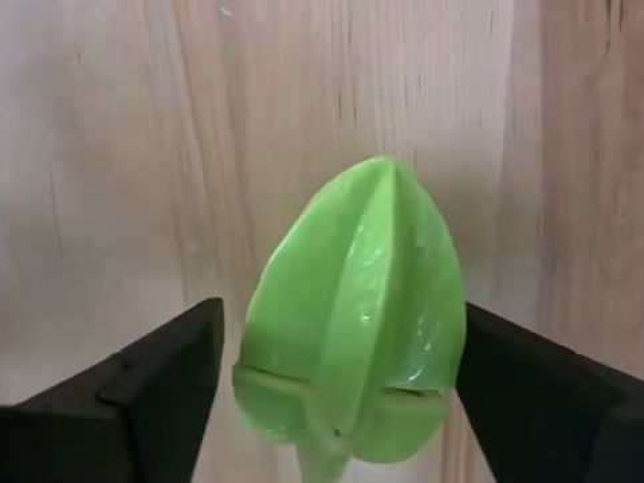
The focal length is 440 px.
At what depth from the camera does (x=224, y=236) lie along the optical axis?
0.394ft

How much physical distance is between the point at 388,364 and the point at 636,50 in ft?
0.327

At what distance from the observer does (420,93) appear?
11.1cm

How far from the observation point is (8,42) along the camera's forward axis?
10.1 centimetres

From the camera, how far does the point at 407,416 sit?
96 mm

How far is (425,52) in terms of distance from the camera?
0.355 feet

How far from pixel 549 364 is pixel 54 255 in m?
0.123

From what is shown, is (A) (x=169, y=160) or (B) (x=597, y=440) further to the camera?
(A) (x=169, y=160)

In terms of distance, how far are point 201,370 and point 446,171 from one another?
0.261ft

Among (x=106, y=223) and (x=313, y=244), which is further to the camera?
(x=106, y=223)

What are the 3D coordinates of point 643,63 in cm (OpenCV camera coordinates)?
(8.0, -4.5, 11.2)

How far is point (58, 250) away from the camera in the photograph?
0.388 ft

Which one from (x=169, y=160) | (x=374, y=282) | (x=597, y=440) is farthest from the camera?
(x=169, y=160)

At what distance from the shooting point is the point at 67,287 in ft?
0.401

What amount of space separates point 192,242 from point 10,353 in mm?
69

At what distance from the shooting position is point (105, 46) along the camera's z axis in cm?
10.3

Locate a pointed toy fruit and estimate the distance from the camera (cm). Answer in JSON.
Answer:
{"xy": [353, 315], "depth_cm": 8.5}

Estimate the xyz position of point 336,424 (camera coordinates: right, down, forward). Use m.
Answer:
(0.003, 0.038, 0.090)
